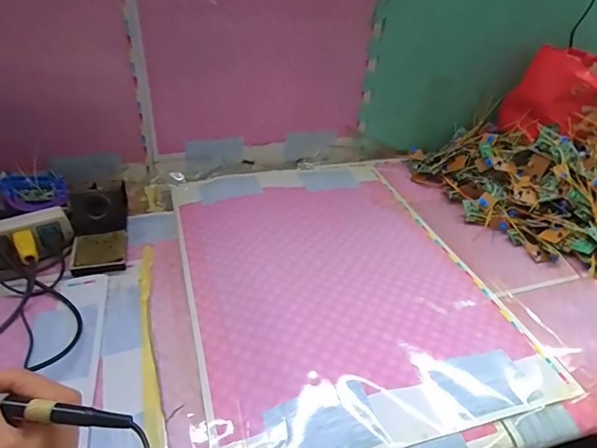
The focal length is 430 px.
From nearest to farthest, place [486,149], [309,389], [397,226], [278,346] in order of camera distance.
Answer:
[309,389]
[278,346]
[397,226]
[486,149]

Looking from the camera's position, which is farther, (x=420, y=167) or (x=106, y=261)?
(x=420, y=167)

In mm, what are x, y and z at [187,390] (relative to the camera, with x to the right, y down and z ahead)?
(-118, 177, 452)

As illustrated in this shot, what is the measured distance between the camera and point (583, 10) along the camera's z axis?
0.852 metres

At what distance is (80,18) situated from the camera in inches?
22.20

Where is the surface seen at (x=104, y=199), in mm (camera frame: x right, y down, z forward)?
(-279, -35, 613)

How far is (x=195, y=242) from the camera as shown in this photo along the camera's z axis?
0.655 meters

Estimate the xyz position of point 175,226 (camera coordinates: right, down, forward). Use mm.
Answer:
(-197, 5, 681)

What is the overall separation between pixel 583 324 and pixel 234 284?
1.528ft

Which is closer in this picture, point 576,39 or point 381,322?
point 381,322

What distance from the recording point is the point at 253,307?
53.6 cm

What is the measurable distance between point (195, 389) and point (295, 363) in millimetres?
111

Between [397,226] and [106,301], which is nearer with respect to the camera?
[106,301]

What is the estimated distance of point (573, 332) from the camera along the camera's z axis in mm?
550

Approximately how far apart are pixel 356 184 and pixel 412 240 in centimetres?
18.1

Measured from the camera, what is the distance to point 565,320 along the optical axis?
56.8 cm

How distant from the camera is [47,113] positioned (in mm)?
689

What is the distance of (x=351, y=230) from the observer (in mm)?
688

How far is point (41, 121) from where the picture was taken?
2.302ft

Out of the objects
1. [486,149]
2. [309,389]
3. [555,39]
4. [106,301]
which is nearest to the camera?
[309,389]

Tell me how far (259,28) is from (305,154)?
0.797 feet

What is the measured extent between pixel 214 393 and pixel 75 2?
0.502m

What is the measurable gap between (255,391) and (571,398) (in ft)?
1.126
